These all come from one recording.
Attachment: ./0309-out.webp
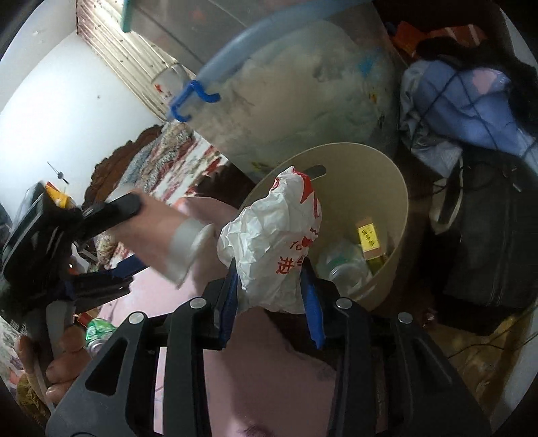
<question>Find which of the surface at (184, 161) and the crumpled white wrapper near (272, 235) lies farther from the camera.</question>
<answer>The surface at (184, 161).</answer>
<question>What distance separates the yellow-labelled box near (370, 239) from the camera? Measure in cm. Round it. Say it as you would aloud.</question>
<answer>Twenty-three centimetres.</answer>
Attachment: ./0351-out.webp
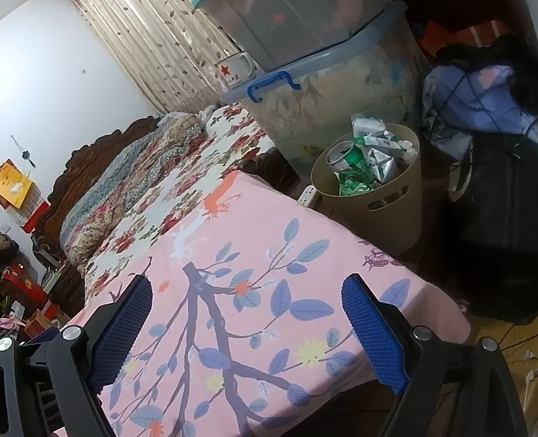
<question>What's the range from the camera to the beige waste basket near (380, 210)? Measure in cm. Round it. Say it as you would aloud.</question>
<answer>Forty-one centimetres.</answer>
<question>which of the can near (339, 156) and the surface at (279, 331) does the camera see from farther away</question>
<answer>The can near (339, 156).</answer>
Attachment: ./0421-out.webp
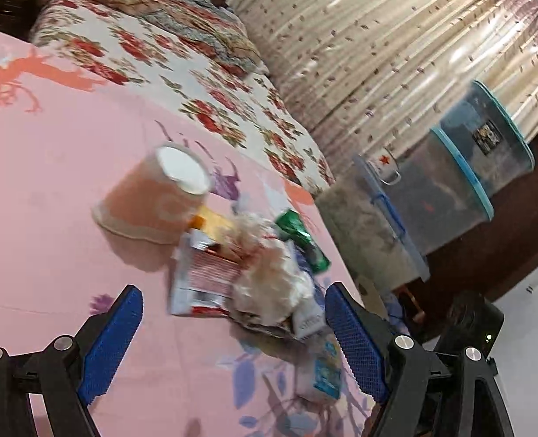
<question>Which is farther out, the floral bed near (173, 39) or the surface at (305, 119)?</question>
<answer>The surface at (305, 119).</answer>
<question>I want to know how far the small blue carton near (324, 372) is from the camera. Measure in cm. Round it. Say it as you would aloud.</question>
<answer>Twenty-seven centimetres.</answer>
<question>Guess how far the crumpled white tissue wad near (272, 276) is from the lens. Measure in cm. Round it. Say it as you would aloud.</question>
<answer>Twenty-four centimetres.</answer>
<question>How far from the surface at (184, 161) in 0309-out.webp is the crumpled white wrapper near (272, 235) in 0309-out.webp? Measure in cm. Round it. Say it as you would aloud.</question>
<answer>One hundred twenty-three centimetres.</answer>
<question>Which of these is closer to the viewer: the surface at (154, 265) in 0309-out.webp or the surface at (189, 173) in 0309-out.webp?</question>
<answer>The surface at (154, 265) in 0309-out.webp.</answer>
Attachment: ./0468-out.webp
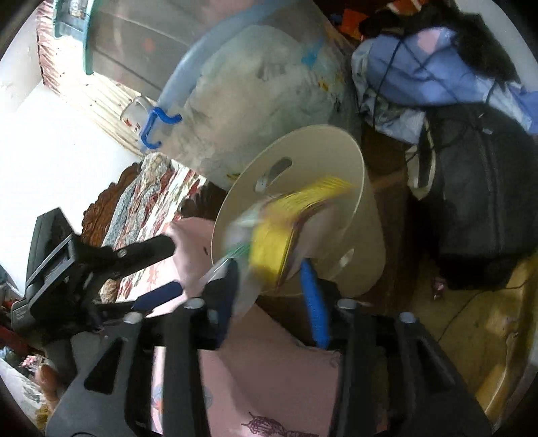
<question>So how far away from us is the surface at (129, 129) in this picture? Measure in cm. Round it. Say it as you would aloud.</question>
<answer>One hundred sixty-three centimetres.</answer>
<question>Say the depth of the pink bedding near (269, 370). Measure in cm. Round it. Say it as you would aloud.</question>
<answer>Fifteen centimetres.</answer>
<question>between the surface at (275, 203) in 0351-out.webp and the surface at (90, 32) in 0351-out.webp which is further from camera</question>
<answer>The surface at (90, 32) in 0351-out.webp.</answer>
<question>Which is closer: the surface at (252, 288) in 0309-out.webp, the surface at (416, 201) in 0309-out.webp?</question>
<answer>The surface at (252, 288) in 0309-out.webp.</answer>
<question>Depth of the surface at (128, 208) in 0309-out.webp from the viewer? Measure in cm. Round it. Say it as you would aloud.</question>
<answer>Twelve centimetres.</answer>
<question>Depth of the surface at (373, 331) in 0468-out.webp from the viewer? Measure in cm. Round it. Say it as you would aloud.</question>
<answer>Six centimetres.</answer>
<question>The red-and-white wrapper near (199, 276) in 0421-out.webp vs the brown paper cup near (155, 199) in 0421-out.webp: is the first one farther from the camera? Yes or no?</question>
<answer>Yes.</answer>
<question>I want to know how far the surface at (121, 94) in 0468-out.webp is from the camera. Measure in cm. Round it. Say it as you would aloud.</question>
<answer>One hundred fourteen centimetres.</answer>
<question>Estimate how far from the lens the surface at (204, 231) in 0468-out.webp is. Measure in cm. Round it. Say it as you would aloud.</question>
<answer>Fifty-five centimetres.</answer>
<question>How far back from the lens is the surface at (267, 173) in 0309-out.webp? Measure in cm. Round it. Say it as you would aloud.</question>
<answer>Forty-nine centimetres.</answer>
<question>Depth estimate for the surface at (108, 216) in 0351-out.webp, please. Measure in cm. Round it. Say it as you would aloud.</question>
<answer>One hundred forty-eight centimetres.</answer>
